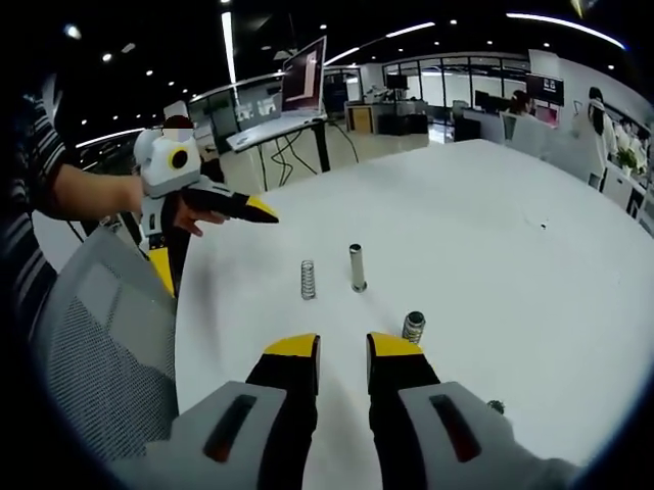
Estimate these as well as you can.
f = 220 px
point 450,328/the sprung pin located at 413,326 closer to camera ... The sprung pin located at 413,326.
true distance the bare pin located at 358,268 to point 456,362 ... 0.134 meters.
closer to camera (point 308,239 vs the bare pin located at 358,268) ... The bare pin located at 358,268.
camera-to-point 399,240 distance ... 0.297 meters.
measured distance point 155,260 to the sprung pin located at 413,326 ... 0.228 meters.
